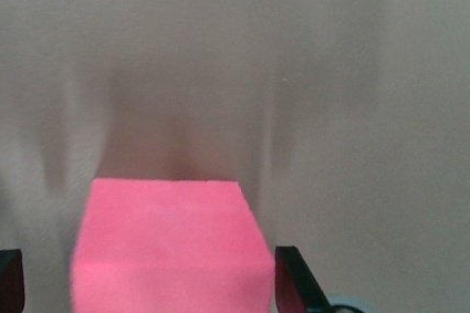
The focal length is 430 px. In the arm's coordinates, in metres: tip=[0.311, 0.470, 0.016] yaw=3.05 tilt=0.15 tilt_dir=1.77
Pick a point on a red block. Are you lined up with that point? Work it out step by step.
Red block: at (169, 274)
Where the gripper would land: (149, 254)
Offset right in the image ≈ 0.006 m
Offset up in the image ≈ 0.019 m (measured parallel to the ground, though from here the point appears below the landing spot)
Image right, in the arm's axes = (cos(yaw), sin(yaw)) = (cos(3.05), sin(3.05)) = (-0.996, 0.091)
Image up, in the arm's axes = (-sin(yaw), cos(yaw)) = (-0.091, -0.996)
Move = offset right × image right + offset up × image up = 0.006 × (-0.996, 0.091) + 0.019 × (-0.091, -0.996) = (-0.008, -0.018) m
Goal = tip + move = (0.311, 0.470) + (-0.008, -0.018) = (0.303, 0.452) m
Length of the move = √((-0.008)² + (-0.018)²) = 0.01970 m
Lined up (within 0.02 m)? 0.01970 < 0.02, so yes
